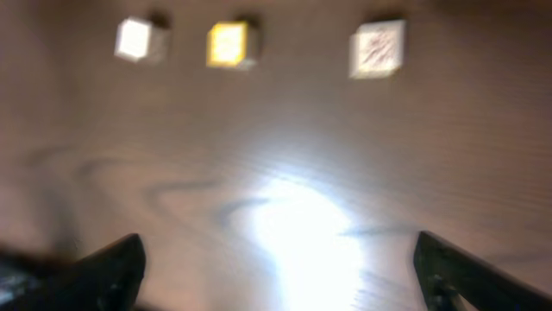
How much lateral travel brings the tool tip in line with the white green-marked wooden cube seen at 142,39 in cm? Use signs: + is right. -> -12.3
how far ahead along the gripper direction is the white green-marked wooden cube seen at 142,39
[cm] -> 20.7
